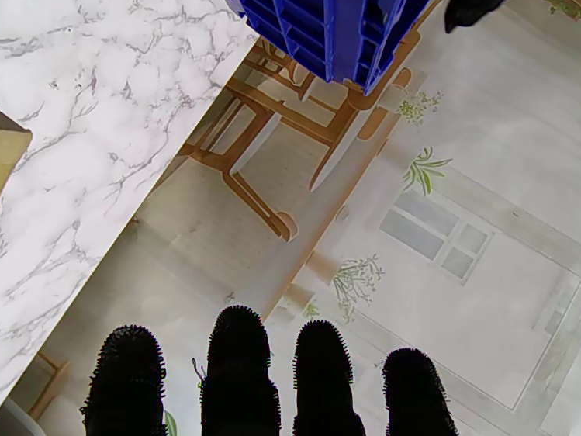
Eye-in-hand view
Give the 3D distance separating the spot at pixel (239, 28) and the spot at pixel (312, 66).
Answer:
Somewhere around 184 millimeters.
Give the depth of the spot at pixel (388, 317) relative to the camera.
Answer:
599 millimeters or so.
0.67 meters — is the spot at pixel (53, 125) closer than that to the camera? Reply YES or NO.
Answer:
YES
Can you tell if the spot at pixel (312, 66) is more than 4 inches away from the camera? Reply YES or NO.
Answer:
YES
